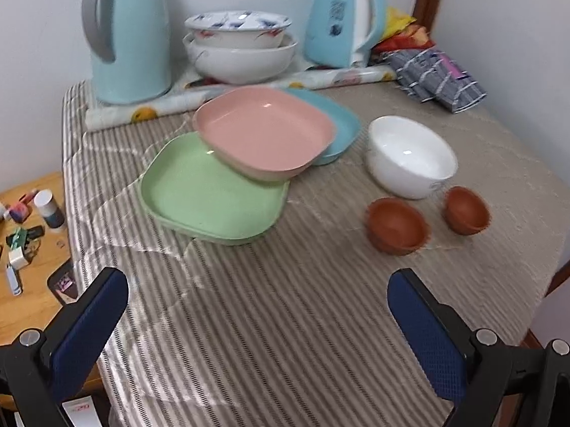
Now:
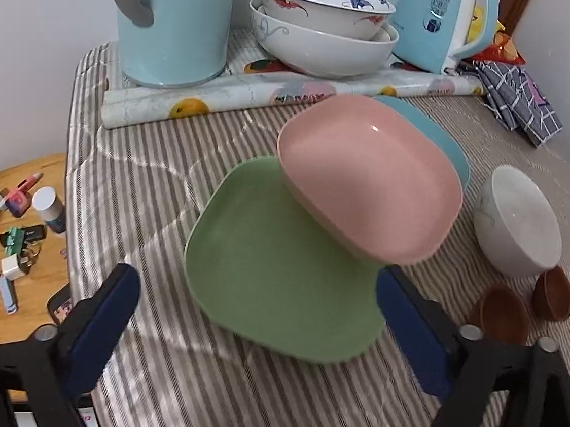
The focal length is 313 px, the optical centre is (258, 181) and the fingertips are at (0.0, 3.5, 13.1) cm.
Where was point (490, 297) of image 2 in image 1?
[379, 207]
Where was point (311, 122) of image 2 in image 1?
[220, 106]
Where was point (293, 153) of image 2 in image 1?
[209, 126]
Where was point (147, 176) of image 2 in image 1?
[117, 157]
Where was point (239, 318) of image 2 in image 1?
[177, 225]
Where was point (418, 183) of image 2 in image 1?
[300, 130]
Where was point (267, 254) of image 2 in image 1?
[196, 189]
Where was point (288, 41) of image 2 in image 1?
[211, 60]
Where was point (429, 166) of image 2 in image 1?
[310, 122]
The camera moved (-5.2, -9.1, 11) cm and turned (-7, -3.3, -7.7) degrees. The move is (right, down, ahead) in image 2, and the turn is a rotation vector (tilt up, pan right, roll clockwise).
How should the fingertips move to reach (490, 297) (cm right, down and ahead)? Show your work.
In image 1: (379, 207)
Lens distortion: too large to triangulate
Depth by eye ≈ 20.0 cm
Right of the camera ≈ 20.0 cm
Down from the camera ≈ 9.9 cm
Offset = (right, down, depth) − fingertips = (20.0, 9.9, 20.0) − (0.0, 3.5, 13.1) = (20.0, 6.4, 6.9) cm
Would the fingertips close on that exact spot? no
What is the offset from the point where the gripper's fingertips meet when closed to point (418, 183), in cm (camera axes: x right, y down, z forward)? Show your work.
In image 1: (300, 130)
Lens distortion: too large to triangulate
Depth by eye ≈ 24.0 cm
Right of the camera ≈ 13.5 cm
Down from the camera ≈ 0.1 cm
Offset = (right, down, depth) − fingertips = (13.5, 0.1, 24.0) − (0.0, 3.5, 13.1) = (13.5, -3.4, 10.9) cm
Would the fingertips close on that exact spot? no
